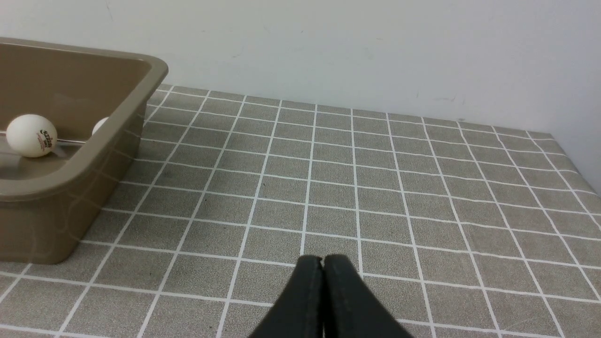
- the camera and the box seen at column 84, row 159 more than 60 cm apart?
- No
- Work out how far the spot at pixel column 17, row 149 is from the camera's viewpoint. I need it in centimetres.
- Its depth is about 39.0 cm.
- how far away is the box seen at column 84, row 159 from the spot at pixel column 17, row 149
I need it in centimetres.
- It comes to 16.7 cm.
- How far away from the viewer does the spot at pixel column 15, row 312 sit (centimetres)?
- Somewhere near 27.4 cm.
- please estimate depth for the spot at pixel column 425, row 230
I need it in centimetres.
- Looks like 39.5 cm.
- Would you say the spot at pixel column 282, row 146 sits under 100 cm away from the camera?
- Yes
